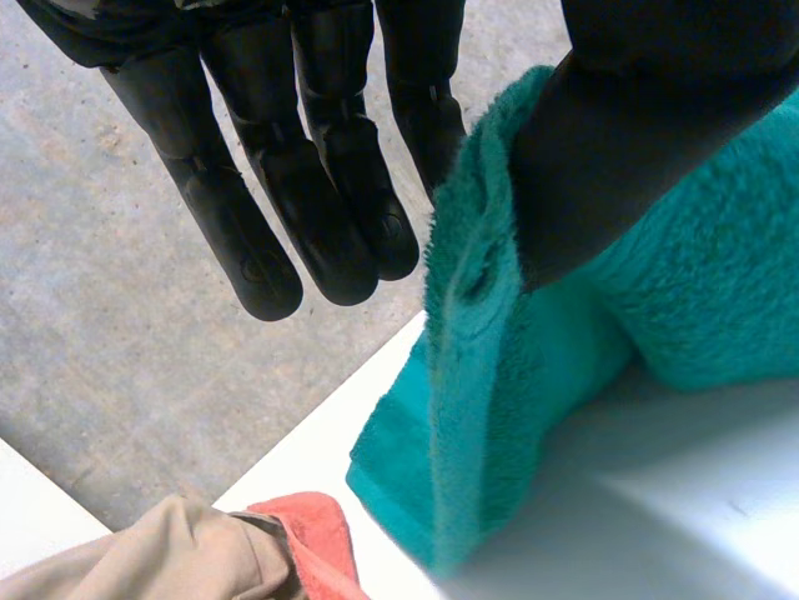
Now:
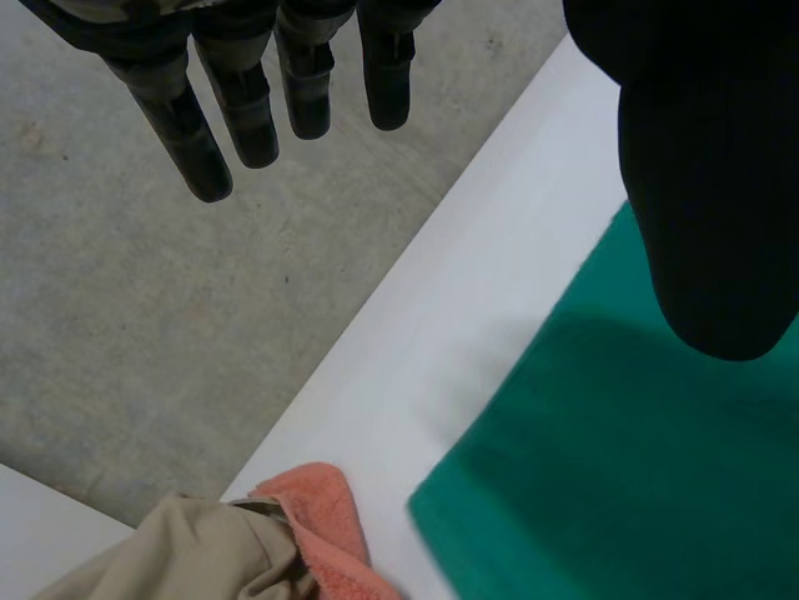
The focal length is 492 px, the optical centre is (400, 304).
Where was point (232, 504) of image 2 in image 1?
[231, 515]
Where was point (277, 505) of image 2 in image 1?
[275, 524]
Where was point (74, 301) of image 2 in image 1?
[108, 294]
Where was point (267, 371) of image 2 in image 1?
[274, 396]
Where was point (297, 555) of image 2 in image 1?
[290, 575]
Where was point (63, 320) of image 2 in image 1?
[94, 310]
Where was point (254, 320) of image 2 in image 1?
[272, 344]
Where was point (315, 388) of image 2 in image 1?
[318, 421]
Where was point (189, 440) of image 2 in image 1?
[184, 450]
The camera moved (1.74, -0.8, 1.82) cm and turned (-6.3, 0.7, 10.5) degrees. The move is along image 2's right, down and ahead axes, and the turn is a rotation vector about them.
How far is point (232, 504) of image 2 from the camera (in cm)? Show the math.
In image 1: (231, 515)
Lens distortion: small
With the camera's turn undone = (231, 515) rotated by (6.3, -0.7, -10.5) degrees = (267, 481)
Disparity in x = 267 − 232 = 35 px
Pixels from centre = 267 − 400 = -133 px
Depth = (focal length × move right − pixels from centre × move ahead) / disparity = (492 × 1.74 − (-133) × 1.82) / 35 = (856.08 − (-242.06)) / 35 = 1098.14 / 35 = 31.4 cm
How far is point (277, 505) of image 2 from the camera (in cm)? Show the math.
In image 1: (275, 524)
Lens distortion: small
With the camera's turn undone = (275, 524) rotated by (6.3, -0.7, -10.5) degrees = (310, 481)
Disparity in x = 310 − 277 = 33 px
Pixels from centre = 310 − 400 = -90 px
Depth = (focal length × move right − pixels from centre × move ahead) / disparity = (492 × 1.74 − (-90) × 1.82) / 33 = (856.08 − (-163.8)) / 33 = 1019.88 / 33 = 30.9 cm
